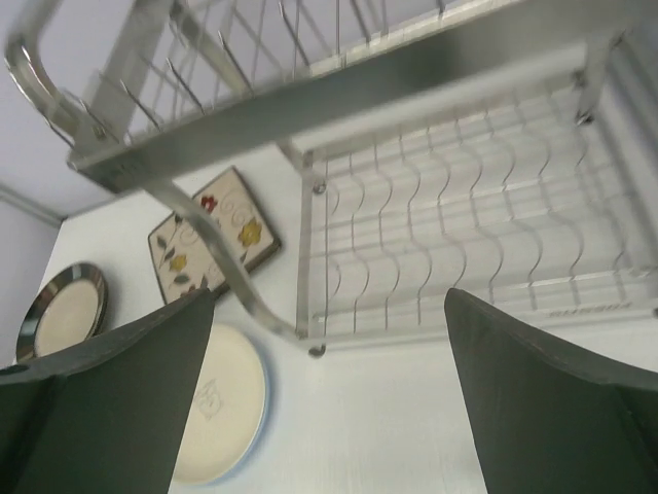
Between pixel (27, 219) and pixel (353, 22), which is nearer the lens?
(A) pixel (27, 219) (B) pixel (353, 22)
B
Depth estimate for pixel (203, 466), please.
(A) 6 inches (B) 36 inches (C) 11 inches (D) 20 inches
D
Pixel (23, 450) and pixel (58, 150): which is further from the camera?
(A) pixel (23, 450) (B) pixel (58, 150)
B
Pixel (529, 147) — depth?
(A) 20 inches (B) 10 inches
A
How far does pixel (431, 168) lie from the point of view of this shot?
(A) 23 inches (B) 38 inches (C) 65 inches
A
How far is pixel (27, 219) to pixel (431, 168)?
(A) 37 inches (B) 26 inches (C) 53 inches
A
Taking depth into account, what's the distance between pixel (529, 147) and pixel (203, 466)?
(A) 17 inches (B) 23 inches (C) 33 inches (D) 46 inches
B
